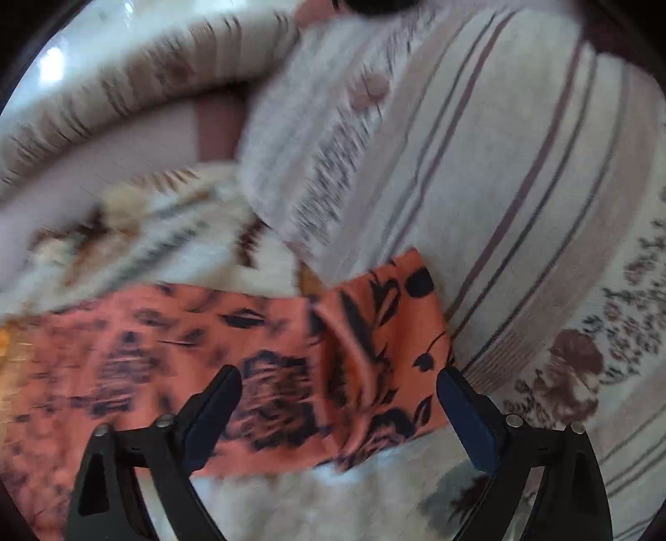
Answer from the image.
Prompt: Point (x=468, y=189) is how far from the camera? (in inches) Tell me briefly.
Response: Approximately 5.4 inches.

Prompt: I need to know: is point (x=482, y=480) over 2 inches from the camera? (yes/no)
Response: yes

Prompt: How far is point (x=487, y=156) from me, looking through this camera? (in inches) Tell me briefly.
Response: 4.8 inches from the camera.

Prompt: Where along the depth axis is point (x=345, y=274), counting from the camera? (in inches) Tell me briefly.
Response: Estimated at 9.2 inches.

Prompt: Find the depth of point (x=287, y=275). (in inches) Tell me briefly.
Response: I'd say 9.2 inches.

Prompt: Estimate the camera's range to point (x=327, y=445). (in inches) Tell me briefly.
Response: 5.1 inches.

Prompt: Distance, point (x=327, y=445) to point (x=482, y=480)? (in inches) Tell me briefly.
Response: Close to 4.4 inches.

